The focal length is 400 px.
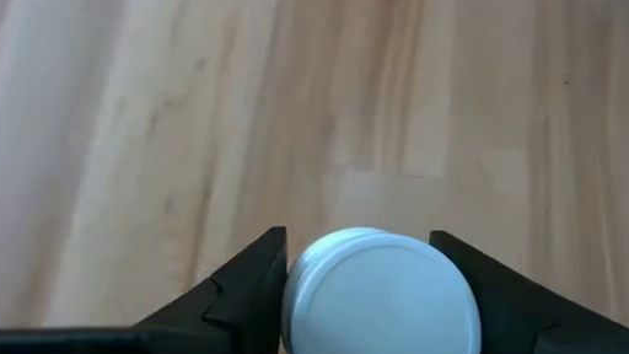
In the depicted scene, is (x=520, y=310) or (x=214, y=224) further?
(x=214, y=224)

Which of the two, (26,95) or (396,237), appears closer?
(396,237)

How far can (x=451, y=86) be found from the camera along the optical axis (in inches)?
6.39

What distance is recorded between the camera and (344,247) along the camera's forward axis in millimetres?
76

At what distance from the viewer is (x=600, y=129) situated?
0.529 ft

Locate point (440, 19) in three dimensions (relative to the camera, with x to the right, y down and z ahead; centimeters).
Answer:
(5.4, -6.8, 16.9)

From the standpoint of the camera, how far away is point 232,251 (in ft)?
0.47

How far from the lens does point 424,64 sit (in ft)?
0.54

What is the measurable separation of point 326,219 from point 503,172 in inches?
2.88

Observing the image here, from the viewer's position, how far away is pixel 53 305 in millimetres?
137

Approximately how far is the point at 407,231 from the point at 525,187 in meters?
0.05

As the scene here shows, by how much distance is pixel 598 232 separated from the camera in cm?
15.2

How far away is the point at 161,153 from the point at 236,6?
0.223 ft

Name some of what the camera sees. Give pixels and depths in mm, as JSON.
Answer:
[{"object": "sixth pill bottle", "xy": [381, 315], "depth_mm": 73}]

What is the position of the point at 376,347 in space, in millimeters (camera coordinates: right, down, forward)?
(11, 31, 72)

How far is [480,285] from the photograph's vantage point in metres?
0.08

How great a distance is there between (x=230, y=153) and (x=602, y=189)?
0.489 ft
